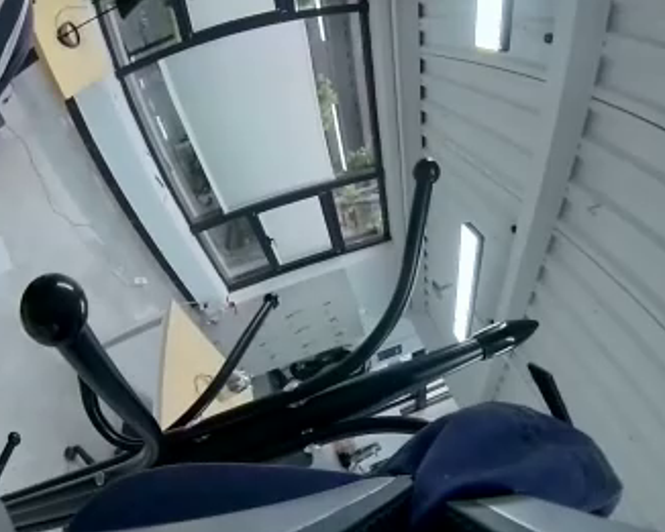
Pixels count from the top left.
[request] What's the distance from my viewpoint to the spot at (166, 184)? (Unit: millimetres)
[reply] 3074 millimetres
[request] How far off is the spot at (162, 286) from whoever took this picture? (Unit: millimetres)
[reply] 3194 millimetres
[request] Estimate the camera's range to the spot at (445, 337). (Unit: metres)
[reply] 3.795 metres
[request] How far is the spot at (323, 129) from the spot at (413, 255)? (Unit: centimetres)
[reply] 321.0 centimetres
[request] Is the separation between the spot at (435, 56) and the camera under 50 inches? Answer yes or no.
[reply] no
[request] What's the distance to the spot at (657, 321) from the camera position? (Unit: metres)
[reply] 0.844 metres
